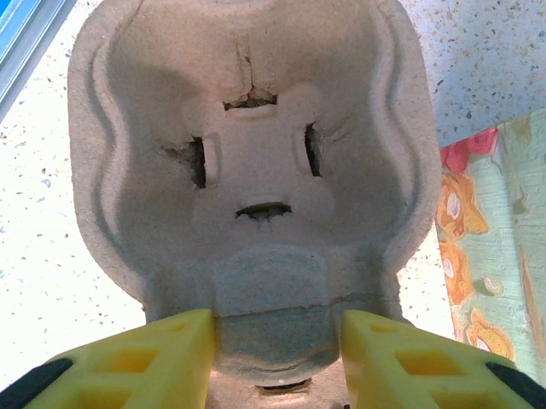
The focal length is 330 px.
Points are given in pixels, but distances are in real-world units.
straight-line distance the spot at x=426, y=296 to the spot at x=522, y=259 ... 6.9 cm.
camera depth of the spot at x=531, y=80 ... 20.1 cm.
point-to-point distance the spot at x=531, y=80–the spot at x=223, y=22 ... 19.8 cm.
the spot at x=522, y=259 distance from viewpoint ... 13.2 cm.
the spot at x=397, y=240 depth (from camera) ... 9.5 cm.
deeper object, the spot at x=426, y=296 vs the spot at x=223, y=22 ... The spot at x=426, y=296.
the spot at x=25, y=319 z-depth ... 18.2 cm.
sensor-to-spot at x=308, y=240 distance ... 10.1 cm.
